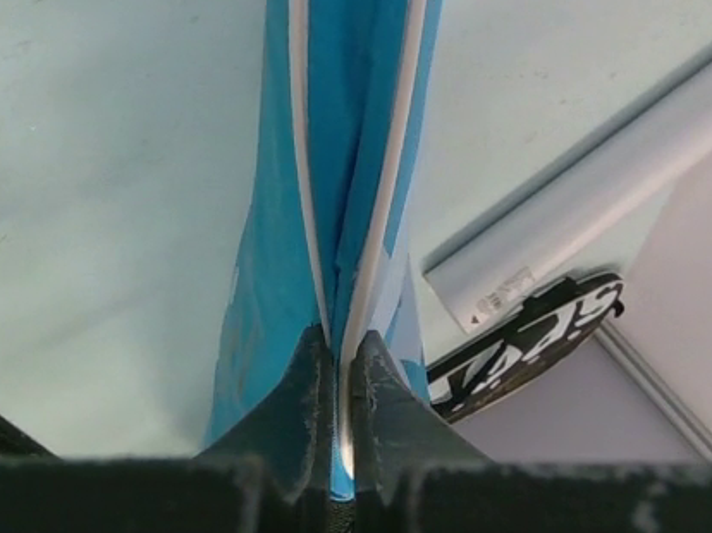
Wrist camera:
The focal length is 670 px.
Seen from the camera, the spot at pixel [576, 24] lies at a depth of forty-five centimetres.
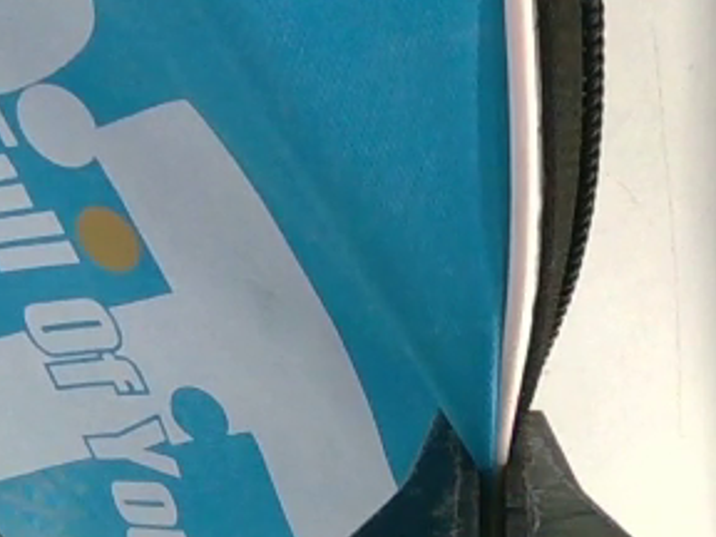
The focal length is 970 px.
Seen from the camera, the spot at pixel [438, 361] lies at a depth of twelve centimetres.
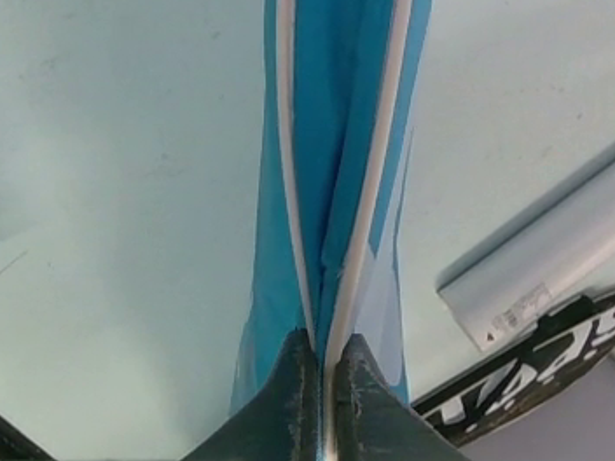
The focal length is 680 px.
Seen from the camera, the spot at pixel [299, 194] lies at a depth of sixteen centimetres.
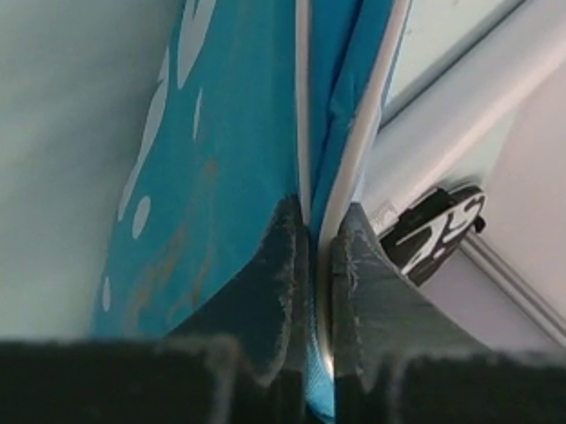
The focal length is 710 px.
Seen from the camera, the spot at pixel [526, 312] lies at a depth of one hundred nine centimetres.
